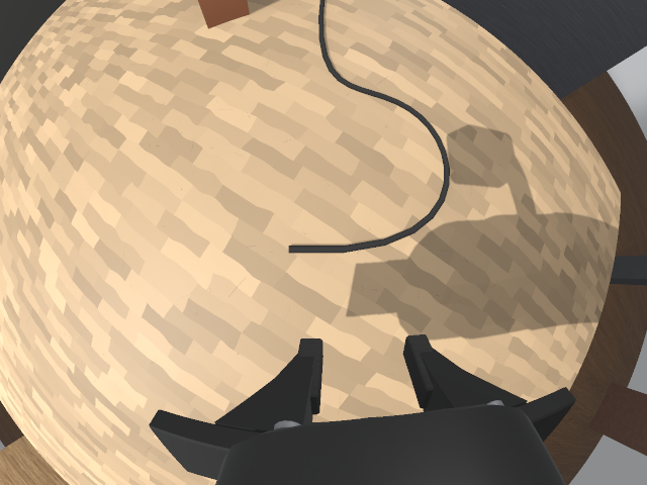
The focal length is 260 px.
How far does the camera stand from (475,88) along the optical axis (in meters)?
0.145

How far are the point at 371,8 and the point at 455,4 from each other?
46.9 cm

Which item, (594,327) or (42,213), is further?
(594,327)

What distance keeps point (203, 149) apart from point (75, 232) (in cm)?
11.1

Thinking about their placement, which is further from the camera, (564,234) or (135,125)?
(564,234)

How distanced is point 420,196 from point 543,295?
0.128 meters

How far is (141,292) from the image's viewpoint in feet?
0.392

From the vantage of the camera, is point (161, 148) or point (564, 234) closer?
point (161, 148)

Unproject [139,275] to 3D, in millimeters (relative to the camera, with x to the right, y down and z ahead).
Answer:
(-105, 19, 120)

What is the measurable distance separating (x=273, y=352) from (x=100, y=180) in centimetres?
15.4

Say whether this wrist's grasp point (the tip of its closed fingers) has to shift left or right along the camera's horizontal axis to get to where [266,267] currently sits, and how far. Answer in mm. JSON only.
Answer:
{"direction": "left", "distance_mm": 43}

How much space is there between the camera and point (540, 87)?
155 millimetres

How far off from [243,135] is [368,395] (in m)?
0.161

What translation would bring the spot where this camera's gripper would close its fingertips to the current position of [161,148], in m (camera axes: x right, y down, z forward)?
(-0.111, -0.093, 0.042)

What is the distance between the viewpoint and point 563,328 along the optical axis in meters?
0.141

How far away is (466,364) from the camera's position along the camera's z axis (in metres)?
0.132

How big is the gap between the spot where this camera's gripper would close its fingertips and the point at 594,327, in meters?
0.276

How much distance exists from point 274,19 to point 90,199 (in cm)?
18.0

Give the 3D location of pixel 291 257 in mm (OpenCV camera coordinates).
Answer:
(-16, 7, 128)

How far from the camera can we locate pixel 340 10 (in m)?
0.141

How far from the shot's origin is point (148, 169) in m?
0.124

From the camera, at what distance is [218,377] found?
0.120m

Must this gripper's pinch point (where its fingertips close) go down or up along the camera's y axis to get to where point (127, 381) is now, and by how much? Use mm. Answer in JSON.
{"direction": "down", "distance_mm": 53}

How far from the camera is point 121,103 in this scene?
12.4 centimetres

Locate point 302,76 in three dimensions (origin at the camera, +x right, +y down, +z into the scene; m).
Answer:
(-0.013, -0.102, 0.134)
